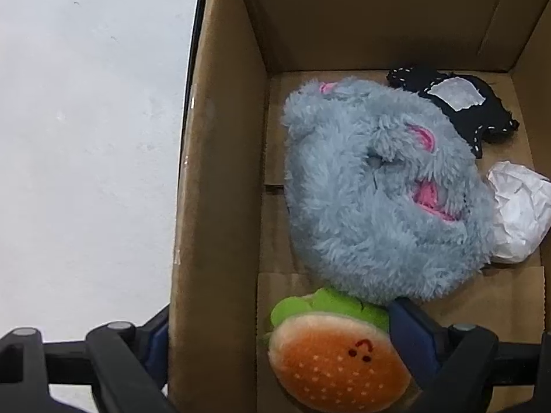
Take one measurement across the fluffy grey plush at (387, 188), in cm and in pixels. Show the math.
Actual size: about 7.5 cm
Endpoints: (286, 197), (481, 181)
Apparent size = sqrt((481 - 286)^2 + (197 - 181)^2) = 196 px
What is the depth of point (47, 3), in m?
0.320
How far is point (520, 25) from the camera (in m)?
0.184
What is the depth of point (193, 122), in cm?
13.5
